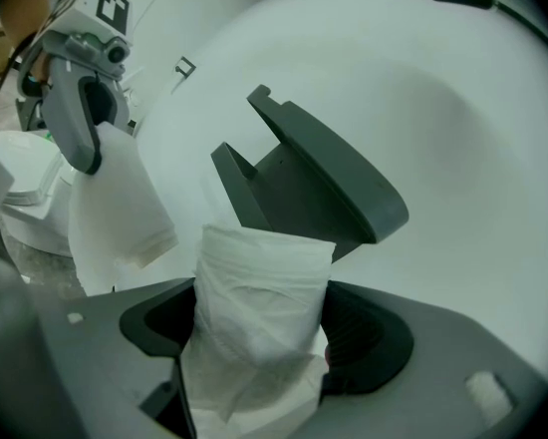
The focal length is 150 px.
Q: What's the distance between point 231,200 and point 232,333 (cm)? Number only.
A: 9.8
Q: What's the camera depth reading for point 231,200 (cm)? Number only.
A: 12.5
Q: Straight-line distance, point 158,149 to point 154,309 (cm)? Number only.
A: 66.6
Q: Which is farther out, point 356,236 or point 142,176?
A: point 356,236
